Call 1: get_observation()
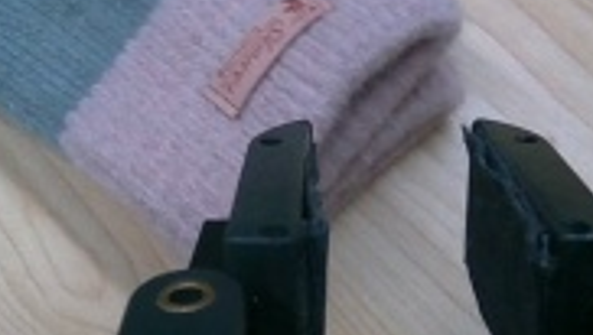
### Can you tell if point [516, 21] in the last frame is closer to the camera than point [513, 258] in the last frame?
No.

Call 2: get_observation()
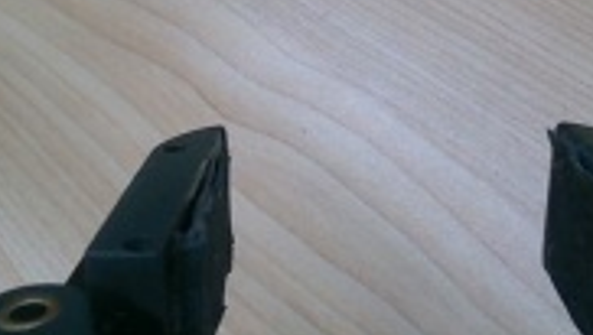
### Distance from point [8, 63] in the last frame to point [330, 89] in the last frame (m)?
0.105 metres.

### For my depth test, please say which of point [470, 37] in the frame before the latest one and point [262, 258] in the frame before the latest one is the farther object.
Point [470, 37] in the frame before the latest one.

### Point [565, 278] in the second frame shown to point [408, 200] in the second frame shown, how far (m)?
0.092 metres.

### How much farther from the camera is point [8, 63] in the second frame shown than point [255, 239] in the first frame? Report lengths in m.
0.156 metres.

